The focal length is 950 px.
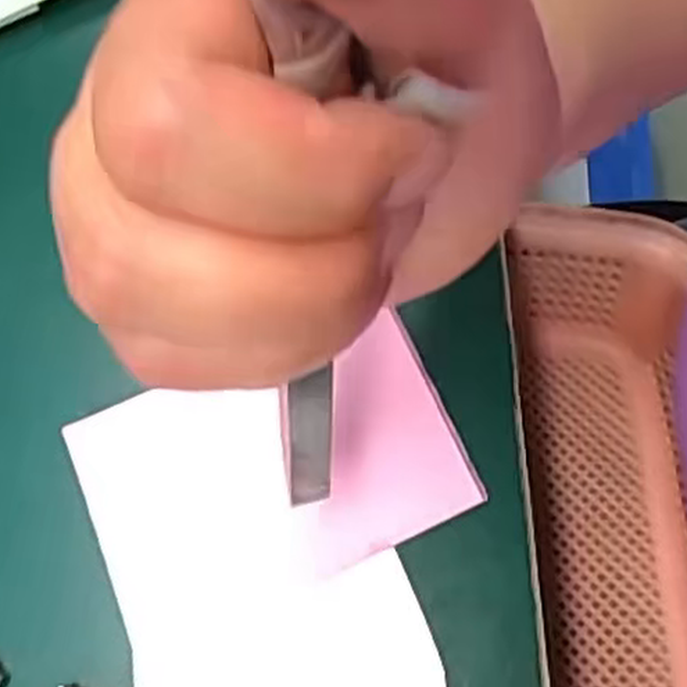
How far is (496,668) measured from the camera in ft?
0.843

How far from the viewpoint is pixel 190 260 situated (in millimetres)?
125

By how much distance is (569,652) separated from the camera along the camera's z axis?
0.391m

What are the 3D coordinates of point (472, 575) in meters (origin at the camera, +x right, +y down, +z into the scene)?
(0.035, 0.060, 0.264)

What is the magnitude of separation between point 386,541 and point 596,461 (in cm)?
17.4

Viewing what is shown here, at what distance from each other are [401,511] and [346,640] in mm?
35

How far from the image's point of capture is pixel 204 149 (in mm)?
114

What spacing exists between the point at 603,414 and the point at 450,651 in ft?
0.611

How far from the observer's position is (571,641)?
393 mm

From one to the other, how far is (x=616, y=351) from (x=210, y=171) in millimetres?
331

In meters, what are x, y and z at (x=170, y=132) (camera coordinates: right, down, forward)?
(-0.021, -0.026, 0.113)

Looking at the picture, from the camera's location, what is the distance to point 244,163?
11.6cm

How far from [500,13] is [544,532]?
307 mm

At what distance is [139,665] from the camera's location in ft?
0.849

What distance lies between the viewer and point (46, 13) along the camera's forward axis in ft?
1.065

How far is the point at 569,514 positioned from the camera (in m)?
0.409

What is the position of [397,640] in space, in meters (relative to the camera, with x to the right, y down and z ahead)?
(0.014, 0.075, 0.259)
